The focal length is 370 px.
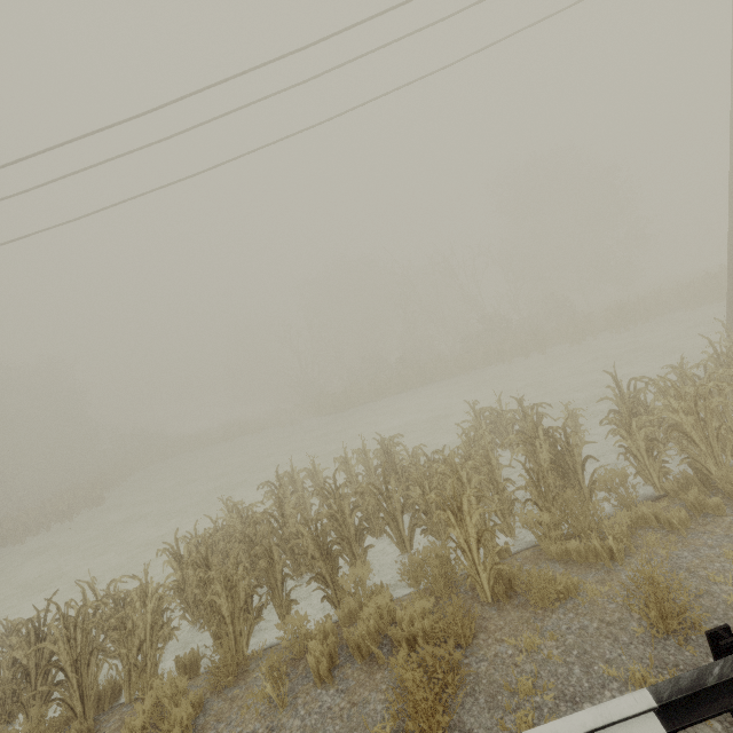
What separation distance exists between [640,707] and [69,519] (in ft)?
99.4

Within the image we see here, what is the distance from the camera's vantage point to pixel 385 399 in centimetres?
2973

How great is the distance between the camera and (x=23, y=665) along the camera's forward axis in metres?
5.84

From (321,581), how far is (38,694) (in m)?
4.65

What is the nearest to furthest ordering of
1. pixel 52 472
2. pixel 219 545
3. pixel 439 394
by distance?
pixel 219 545
pixel 439 394
pixel 52 472

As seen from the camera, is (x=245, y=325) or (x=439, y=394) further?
(x=245, y=325)

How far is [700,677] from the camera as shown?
96.7 inches

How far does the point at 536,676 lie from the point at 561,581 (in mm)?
1241

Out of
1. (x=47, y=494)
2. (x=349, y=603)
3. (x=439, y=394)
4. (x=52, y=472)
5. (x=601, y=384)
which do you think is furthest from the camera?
(x=52, y=472)

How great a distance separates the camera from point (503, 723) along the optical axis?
338cm

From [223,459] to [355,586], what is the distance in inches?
991

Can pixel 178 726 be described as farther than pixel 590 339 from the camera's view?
No

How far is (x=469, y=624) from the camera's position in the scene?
14.3 feet

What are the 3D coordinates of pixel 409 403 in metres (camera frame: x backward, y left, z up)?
(-24.48, -2.87, -2.49)

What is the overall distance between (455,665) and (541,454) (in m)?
3.98

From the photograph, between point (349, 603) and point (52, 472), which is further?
point (52, 472)

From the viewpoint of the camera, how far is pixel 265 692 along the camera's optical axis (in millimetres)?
4680

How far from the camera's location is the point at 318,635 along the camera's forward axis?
498 cm

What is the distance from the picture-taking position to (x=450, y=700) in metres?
3.83

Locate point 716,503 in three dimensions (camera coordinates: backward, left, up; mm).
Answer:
(-5055, -4826, -1888)
